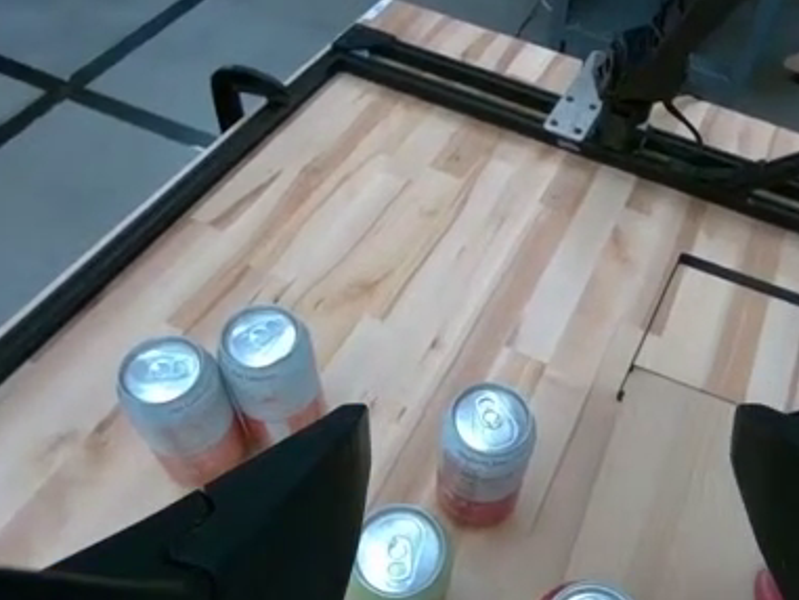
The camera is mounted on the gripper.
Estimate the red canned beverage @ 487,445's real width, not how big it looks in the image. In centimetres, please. 5.9 cm
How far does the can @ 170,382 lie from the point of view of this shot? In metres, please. 0.441 m
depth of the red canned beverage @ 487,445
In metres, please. 0.445 m
